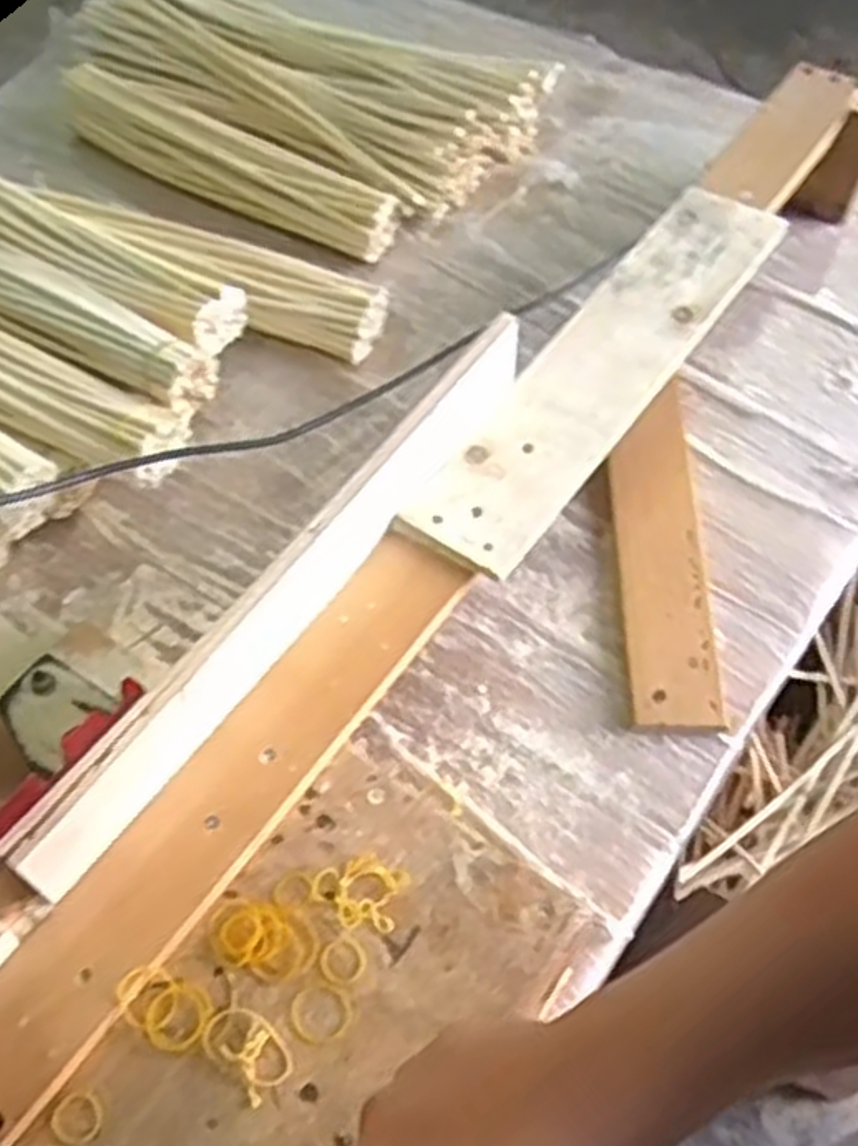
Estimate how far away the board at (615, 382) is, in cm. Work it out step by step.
Opposite edges: (747, 206), (449, 552)
Real span ≈ 30.0 cm
Span in the image = √((747 − 449)² + (552 − 206)²) = 457 px
Focal length ≈ 1070 px
Distance from the camera = focal length × real span ÷ span in the image = 1070 × 30.0 ÷ 457 = 70.2 cm
